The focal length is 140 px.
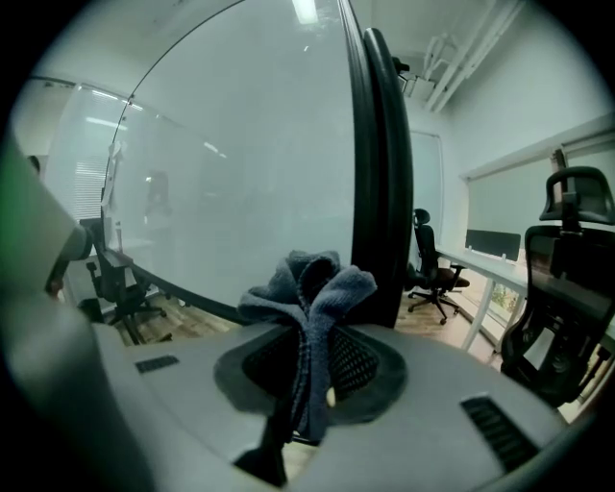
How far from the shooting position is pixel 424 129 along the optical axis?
1.433m

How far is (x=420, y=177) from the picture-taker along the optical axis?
63.60 inches

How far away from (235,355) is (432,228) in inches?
93.81

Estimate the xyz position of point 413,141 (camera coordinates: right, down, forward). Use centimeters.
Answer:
(141.9, -147.4, 153.2)

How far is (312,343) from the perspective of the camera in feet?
0.276

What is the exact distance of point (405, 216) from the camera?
3.88 inches

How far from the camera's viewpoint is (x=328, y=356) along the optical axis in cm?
8.5

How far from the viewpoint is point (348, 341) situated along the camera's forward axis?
73mm

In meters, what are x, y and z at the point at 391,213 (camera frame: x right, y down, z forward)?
(0.059, -0.024, 0.099)

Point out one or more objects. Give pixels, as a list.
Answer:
- bunched blue cloth (309, 282)

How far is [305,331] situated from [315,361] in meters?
0.027

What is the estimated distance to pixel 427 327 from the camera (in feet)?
3.897

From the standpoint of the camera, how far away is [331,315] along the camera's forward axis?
0.087 meters
